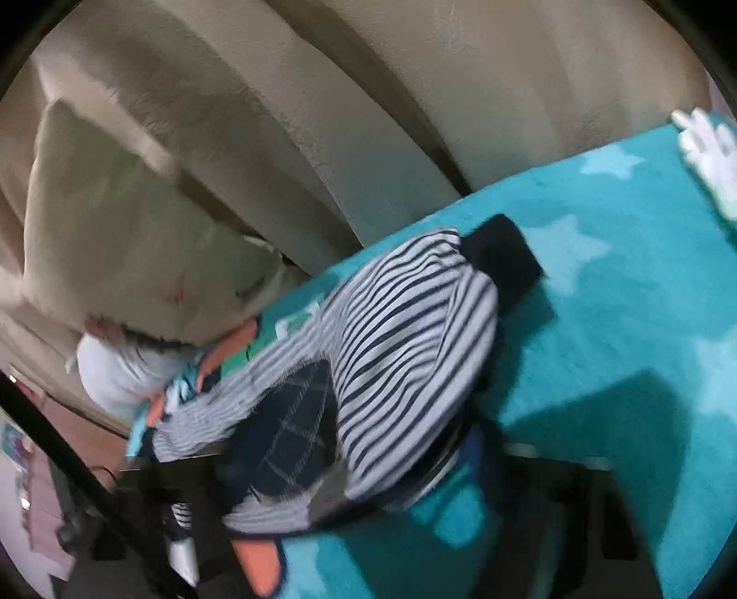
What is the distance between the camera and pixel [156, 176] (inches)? 5.7 in from the camera.
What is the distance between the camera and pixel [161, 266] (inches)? 7.3 in from the camera.
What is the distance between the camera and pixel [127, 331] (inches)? 9.2 in from the camera.
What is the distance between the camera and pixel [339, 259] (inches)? 10.6 in from the camera.
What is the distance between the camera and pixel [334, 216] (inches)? 9.3 in from the camera.
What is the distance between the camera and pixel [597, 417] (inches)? 2.8 in from the camera.
